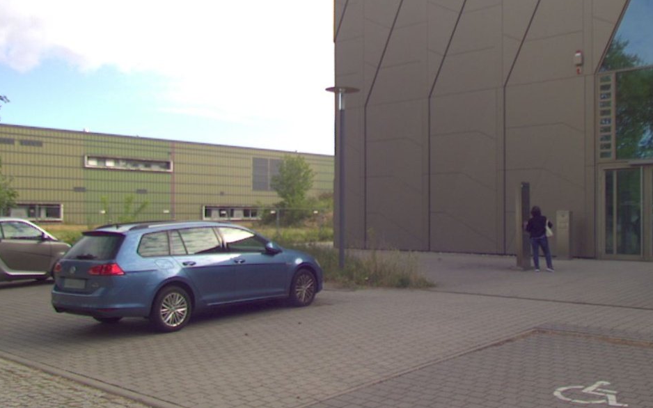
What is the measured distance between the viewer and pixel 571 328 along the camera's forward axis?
347 inches

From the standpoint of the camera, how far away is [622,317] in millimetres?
9776

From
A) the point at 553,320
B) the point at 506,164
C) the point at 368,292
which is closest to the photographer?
the point at 553,320

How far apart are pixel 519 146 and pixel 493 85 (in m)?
2.03

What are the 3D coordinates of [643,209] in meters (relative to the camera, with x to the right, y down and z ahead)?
(8.18, 0.14, 17.53)

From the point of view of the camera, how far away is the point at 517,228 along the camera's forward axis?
16.2 metres

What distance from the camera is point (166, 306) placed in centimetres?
948

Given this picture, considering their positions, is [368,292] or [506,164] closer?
[368,292]

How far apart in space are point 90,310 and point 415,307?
4931 mm

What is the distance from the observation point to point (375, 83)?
942 inches

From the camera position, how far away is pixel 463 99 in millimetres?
21352

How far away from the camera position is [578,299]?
1160 centimetres

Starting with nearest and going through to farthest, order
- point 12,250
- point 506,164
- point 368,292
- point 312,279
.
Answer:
point 312,279
point 368,292
point 12,250
point 506,164

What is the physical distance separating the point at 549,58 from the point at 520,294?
9.39m

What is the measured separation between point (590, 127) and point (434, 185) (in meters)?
5.36

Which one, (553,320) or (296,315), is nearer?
(553,320)

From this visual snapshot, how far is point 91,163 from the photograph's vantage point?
76.1 metres

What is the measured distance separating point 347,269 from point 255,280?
15.8 ft

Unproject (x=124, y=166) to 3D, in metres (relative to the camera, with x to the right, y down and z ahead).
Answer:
(-22.53, -4.08, 79.27)

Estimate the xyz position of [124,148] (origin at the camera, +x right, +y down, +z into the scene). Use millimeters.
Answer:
(-22437, -6047, 78954)

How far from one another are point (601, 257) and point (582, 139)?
316 cm

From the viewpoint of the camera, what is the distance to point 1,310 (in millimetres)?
12476
